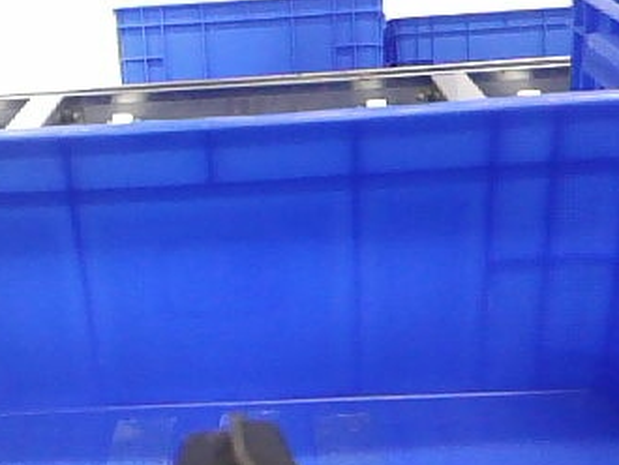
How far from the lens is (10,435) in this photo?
459 millimetres

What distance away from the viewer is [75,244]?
43.9 centimetres

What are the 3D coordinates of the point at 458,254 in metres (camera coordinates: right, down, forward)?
(0.071, 0.010, 0.451)

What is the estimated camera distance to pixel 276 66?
1.344 metres

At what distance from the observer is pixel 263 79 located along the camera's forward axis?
105.5 cm

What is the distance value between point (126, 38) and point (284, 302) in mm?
956

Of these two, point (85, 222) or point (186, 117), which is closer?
point (85, 222)

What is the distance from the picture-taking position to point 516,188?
0.441 meters

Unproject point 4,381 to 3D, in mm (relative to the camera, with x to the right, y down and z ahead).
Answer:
(-158, 78, 466)

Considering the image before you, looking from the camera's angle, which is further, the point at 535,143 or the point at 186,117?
the point at 186,117

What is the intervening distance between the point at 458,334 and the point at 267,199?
0.120 m

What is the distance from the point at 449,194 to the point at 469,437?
0.118 metres

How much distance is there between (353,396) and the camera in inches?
18.84

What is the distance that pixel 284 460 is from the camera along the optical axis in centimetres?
10.1

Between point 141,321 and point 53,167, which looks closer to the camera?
point 53,167

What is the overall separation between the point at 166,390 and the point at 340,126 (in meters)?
0.165

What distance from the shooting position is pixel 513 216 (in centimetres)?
44.6

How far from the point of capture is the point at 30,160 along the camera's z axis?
0.422m

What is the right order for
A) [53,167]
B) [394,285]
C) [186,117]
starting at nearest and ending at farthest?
[53,167] < [394,285] < [186,117]

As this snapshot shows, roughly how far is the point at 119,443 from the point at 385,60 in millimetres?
1005

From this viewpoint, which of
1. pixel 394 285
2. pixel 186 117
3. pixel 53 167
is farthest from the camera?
pixel 186 117

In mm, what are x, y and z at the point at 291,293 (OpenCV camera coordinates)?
(-9, 30, 454)

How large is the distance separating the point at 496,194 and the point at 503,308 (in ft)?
0.198
